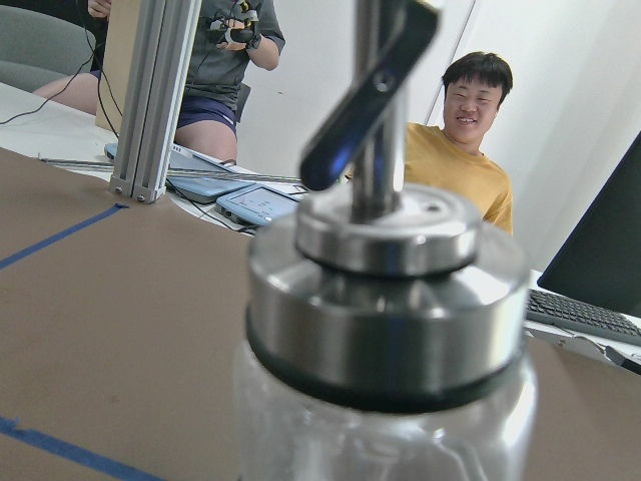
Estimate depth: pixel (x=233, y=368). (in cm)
39.2 cm.
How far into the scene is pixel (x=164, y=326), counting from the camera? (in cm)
41.5 cm.
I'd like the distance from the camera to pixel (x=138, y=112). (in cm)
58.1 cm.
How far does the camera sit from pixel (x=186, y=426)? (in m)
0.323 m.
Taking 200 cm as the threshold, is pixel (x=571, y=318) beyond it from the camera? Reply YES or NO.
NO.
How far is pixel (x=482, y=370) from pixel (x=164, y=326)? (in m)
0.279 m.
